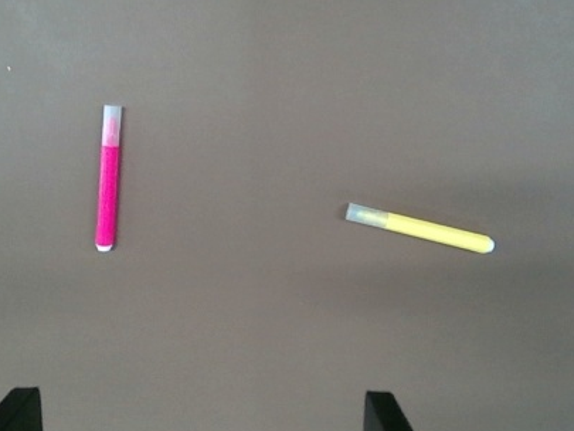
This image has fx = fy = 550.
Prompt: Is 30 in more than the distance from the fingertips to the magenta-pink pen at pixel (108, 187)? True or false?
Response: True.

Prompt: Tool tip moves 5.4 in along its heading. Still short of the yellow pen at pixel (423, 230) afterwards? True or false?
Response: True.

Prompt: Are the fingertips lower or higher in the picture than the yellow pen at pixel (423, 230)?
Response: Lower.

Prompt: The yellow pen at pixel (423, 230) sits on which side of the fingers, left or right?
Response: Right.

